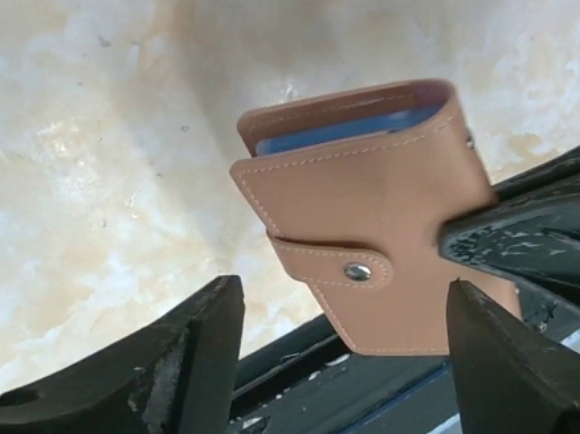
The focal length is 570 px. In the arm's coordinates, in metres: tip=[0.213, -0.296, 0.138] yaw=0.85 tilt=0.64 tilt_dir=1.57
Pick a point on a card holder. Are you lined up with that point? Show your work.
Card holder: at (352, 197)
Going straight down, the gripper lands at: (254, 208)
Offset right in the image ≈ 0.025 m
Offset up in the image ≈ 0.008 m
Image right, in the arm's axes = (cos(yaw), sin(yaw)) = (cos(0.85), sin(0.85)) = (0.660, 0.751)
Image up, in the arm's axes = (-sin(yaw), cos(yaw)) = (-0.751, 0.660)
Move = offset right × image right + offset up × image up = 0.025 × (0.660, 0.751) + 0.008 × (-0.751, 0.660) = (0.010, 0.024) m
Target = tip + move = (0.213, -0.296) + (0.010, 0.024) = (0.223, -0.272) m
Distance to move = √(0.010² + 0.024²) = 0.026 m
Lined up (within 0.02 m)? 0.026 ≥ 0.02, so no
